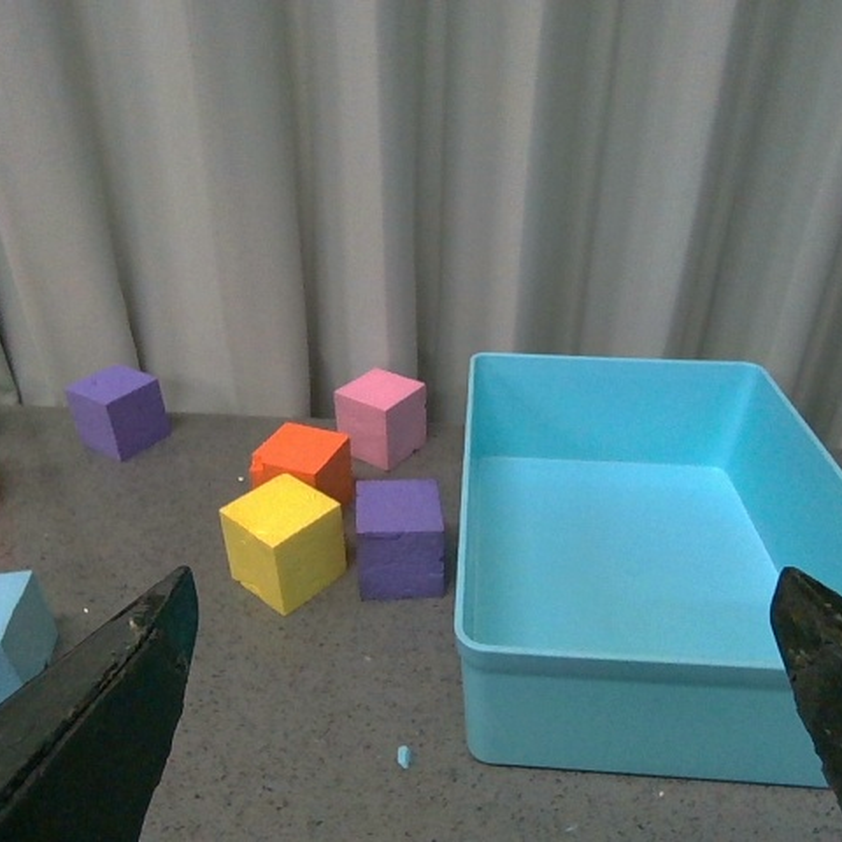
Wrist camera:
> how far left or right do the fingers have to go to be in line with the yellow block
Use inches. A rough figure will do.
Left 4 inches
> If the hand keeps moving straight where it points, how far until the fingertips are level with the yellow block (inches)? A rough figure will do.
11 inches
